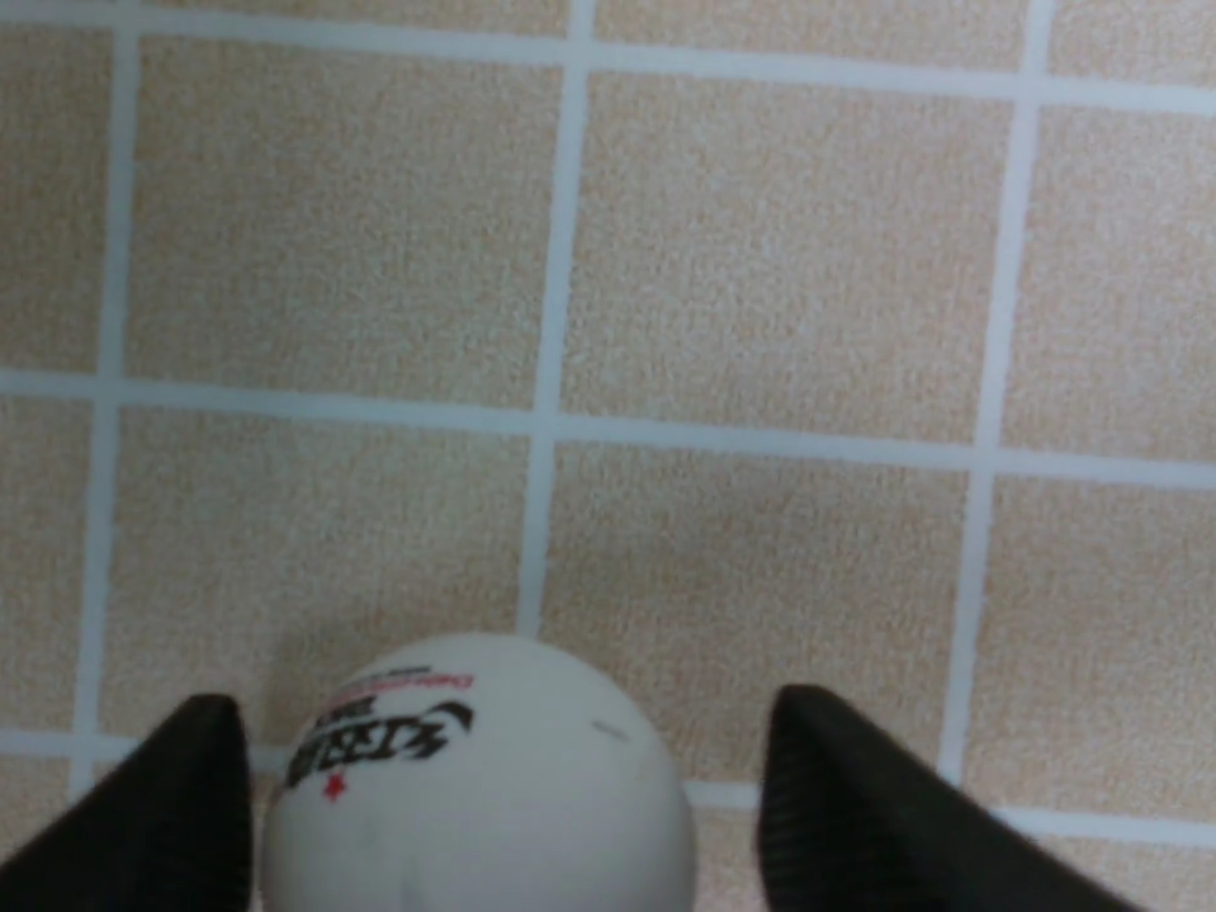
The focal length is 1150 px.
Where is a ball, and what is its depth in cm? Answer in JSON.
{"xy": [476, 795], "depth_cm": 8.6}
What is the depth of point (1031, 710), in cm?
12.2
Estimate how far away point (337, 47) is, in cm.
11.7
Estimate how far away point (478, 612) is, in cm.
12.1
